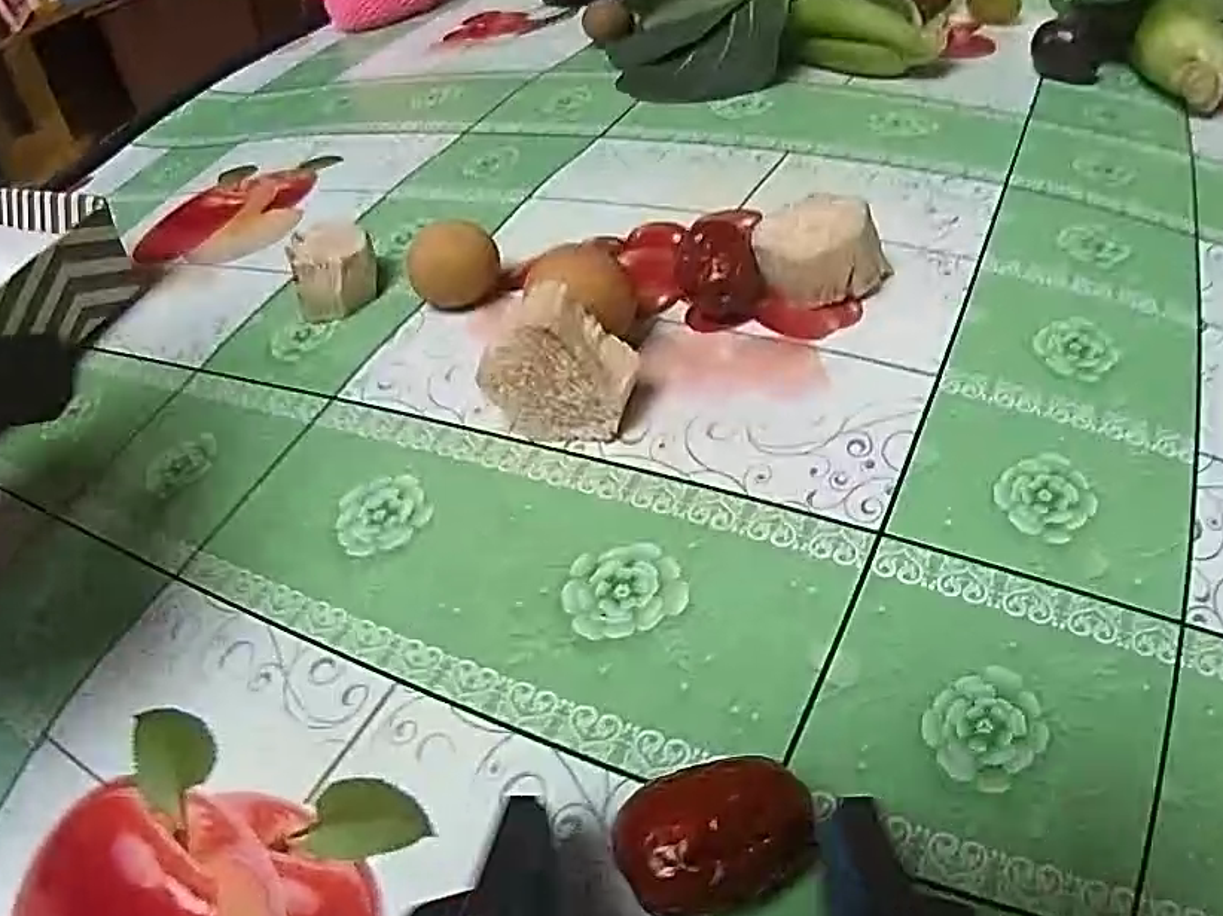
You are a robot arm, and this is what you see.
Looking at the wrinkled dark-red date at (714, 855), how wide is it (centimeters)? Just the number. 2.8
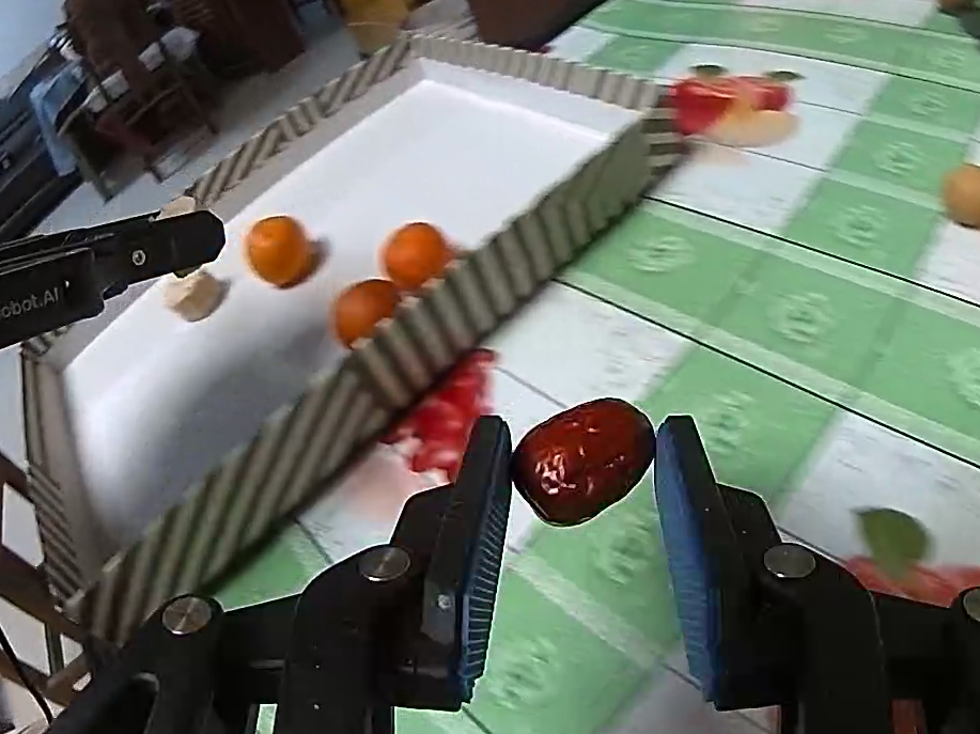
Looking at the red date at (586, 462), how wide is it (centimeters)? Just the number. 2.8
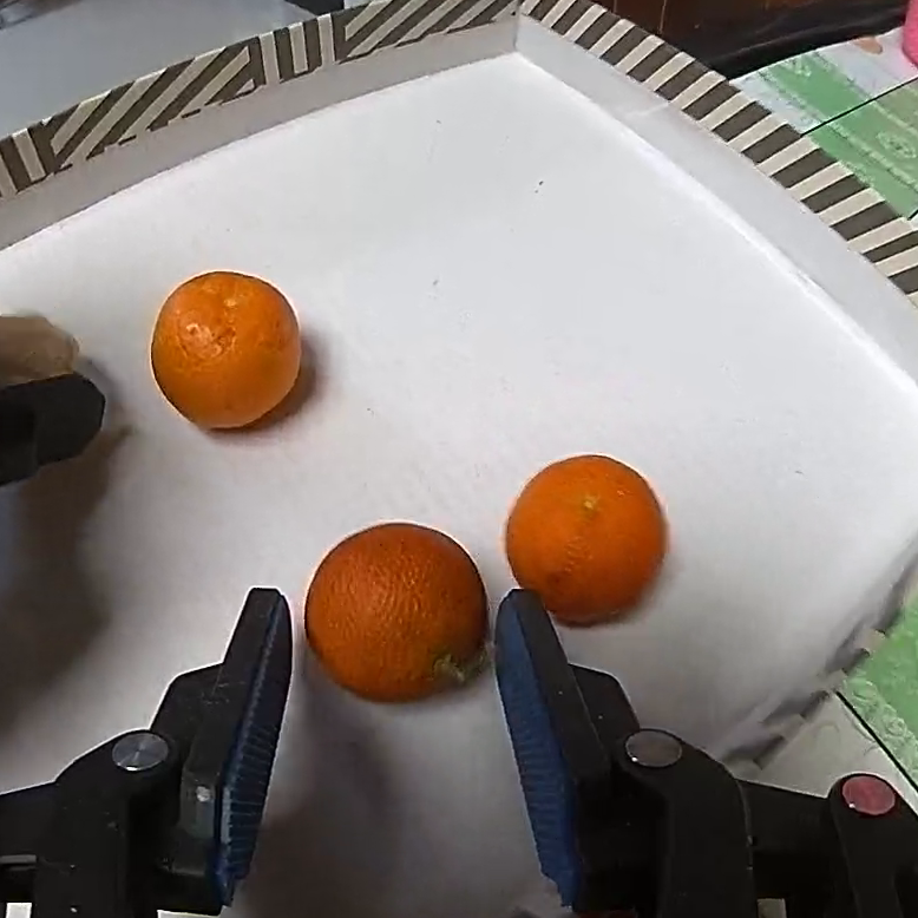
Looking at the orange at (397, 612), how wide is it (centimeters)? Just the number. 3.2
